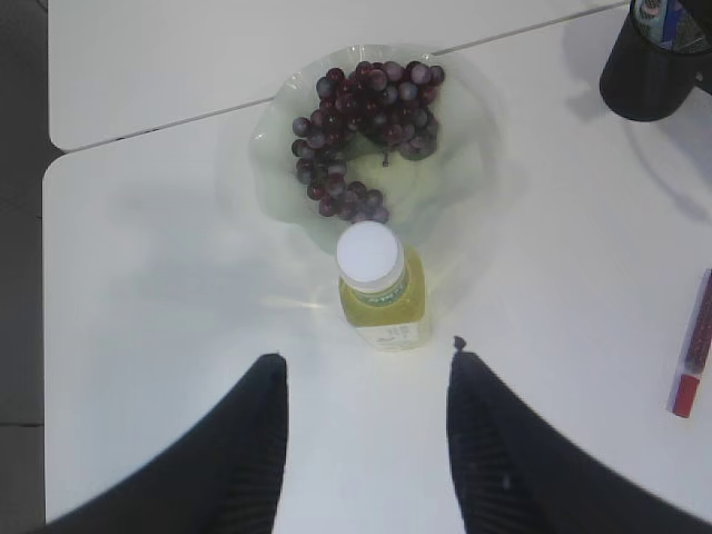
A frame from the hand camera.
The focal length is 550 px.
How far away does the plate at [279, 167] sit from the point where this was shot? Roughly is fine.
544 millimeters

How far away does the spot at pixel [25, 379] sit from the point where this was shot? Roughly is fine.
1024 millimeters

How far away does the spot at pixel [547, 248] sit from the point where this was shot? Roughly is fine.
513 millimeters

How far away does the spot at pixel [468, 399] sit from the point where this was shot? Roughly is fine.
99 millimeters

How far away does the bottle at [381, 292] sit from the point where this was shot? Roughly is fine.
336 millimeters

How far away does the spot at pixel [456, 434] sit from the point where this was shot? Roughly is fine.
109 millimeters

